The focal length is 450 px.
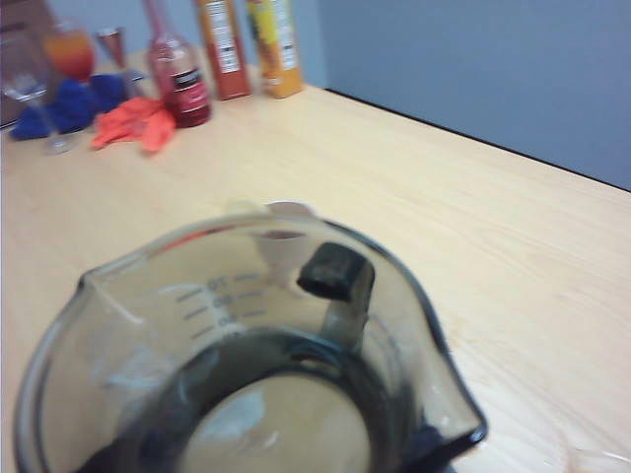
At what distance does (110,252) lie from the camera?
60.1 cm

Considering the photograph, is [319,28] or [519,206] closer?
[519,206]

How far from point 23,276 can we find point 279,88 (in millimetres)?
582

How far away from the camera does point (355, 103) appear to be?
0.884 m

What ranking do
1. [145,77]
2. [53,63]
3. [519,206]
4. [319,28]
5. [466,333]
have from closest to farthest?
[466,333] < [519,206] < [53,63] < [145,77] < [319,28]

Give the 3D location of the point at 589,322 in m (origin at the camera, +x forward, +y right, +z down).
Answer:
(0.444, 0.264, 0.086)

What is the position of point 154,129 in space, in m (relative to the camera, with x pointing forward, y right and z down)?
(0.827, -0.307, -0.194)

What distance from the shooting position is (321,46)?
2559mm

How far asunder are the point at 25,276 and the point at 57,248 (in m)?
0.056

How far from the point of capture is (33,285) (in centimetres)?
56.7

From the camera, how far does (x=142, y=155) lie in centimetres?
80.7

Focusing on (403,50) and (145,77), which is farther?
(403,50)

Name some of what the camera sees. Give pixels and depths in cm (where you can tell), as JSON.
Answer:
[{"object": "measuring cup", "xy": [247, 356]}, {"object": "bottles", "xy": [238, 44], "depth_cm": 89.8}]

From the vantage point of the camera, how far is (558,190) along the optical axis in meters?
0.608

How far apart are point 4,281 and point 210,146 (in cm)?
38.0

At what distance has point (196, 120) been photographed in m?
0.869

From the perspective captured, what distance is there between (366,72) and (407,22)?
0.406m

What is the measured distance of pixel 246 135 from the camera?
829 millimetres
